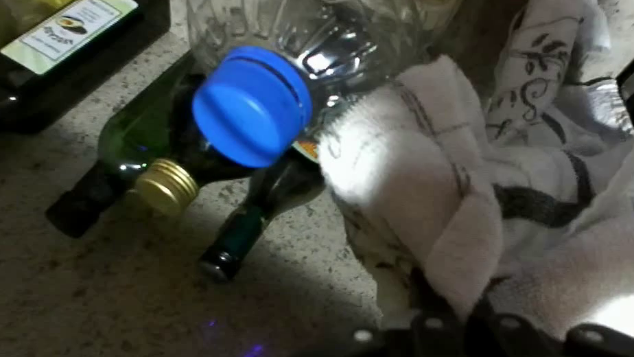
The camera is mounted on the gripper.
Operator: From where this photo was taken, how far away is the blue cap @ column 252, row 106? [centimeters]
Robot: 18.4 cm.
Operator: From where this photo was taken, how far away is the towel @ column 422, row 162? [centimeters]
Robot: 15.2 cm.
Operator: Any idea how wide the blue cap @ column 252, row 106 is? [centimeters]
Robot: 3.9 cm.
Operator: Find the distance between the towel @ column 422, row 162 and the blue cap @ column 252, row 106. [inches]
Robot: 2.8 in.
